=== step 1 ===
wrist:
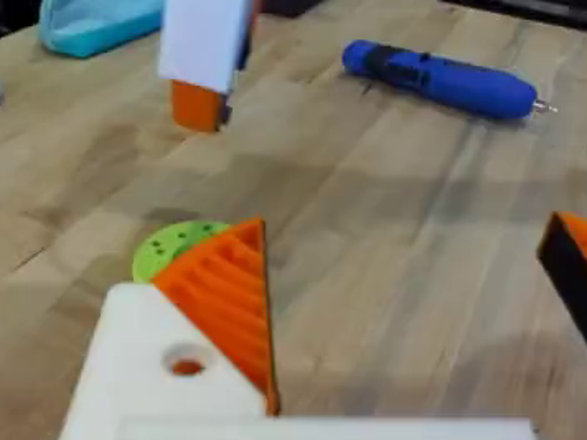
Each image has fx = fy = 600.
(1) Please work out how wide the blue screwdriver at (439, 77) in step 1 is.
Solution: 46 millimeters
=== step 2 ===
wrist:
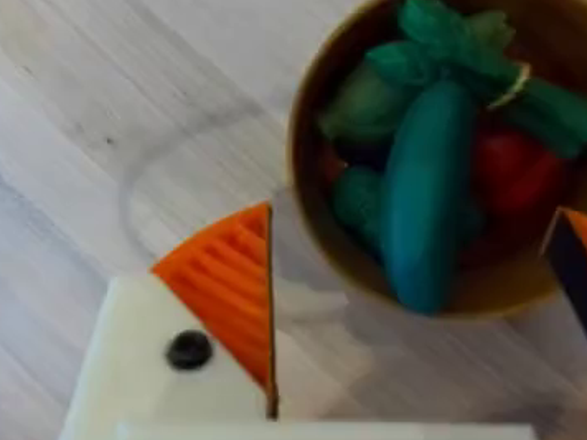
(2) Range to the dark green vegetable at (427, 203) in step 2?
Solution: 215 millimeters
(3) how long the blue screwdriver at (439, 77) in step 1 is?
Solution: 231 millimeters
